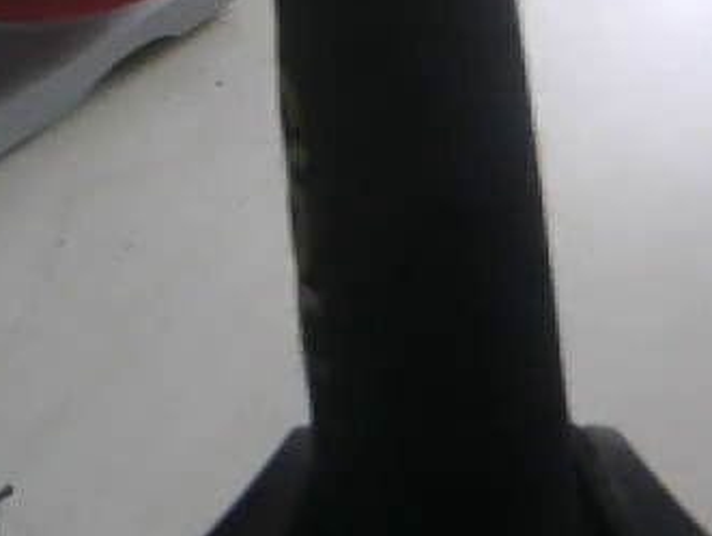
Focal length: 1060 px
<question>What is the depth value of the spot at pixel (323, 517)? In cm, please. Reply in plain English.</question>
<answer>Roughly 9.6cm from the viewpoint.</answer>
<question>What is the depth value of the spot at pixel (573, 375)? In cm, please. Reply in plain English.</question>
<answer>Roughly 24.5cm from the viewpoint.</answer>
<question>What is the depth value of the spot at pixel (631, 108)? In cm, please. Reply in plain English.</question>
<answer>Roughly 28.2cm from the viewpoint.</answer>
<question>What is the depth value of the spot at pixel (102, 224)? In cm, please. Reply in plain English.</question>
<answer>Roughly 21.6cm from the viewpoint.</answer>
<question>What is the depth value of the spot at pixel (282, 237)? In cm, please. Reply in plain English.</question>
<answer>Roughly 22.9cm from the viewpoint.</answer>
<question>What is the depth value of the spot at pixel (61, 9)? In cm, please. Reply in plain English.</question>
<answer>Roughly 18.5cm from the viewpoint.</answer>
<question>I'd like the distance from the camera to the spot at pixel (601, 485). In cm, please. Reply in plain English.</question>
<answer>About 9.9cm.</answer>
<question>Estimate how far the spot at pixel (631, 108) lies from the spot at pixel (323, 517) in the physical scene. In cm, please. Reply in plain English.</question>
<answer>I get 21.2cm.</answer>
